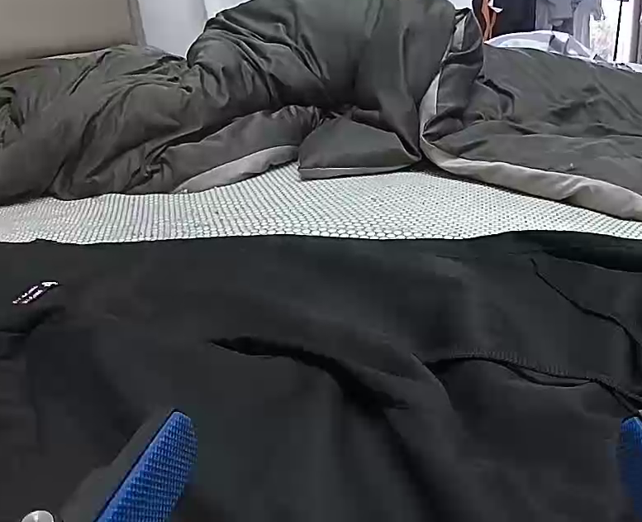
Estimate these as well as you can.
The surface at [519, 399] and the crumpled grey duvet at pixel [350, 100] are 72.2cm apart.
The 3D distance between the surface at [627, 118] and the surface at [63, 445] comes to 90.9cm.
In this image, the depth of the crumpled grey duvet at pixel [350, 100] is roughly 83.4cm.
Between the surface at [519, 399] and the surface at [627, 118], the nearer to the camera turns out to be the surface at [519, 399].
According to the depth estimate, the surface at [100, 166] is 75.5cm from the camera.
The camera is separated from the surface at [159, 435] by 10.0cm.
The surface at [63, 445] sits 21.6cm from the camera.
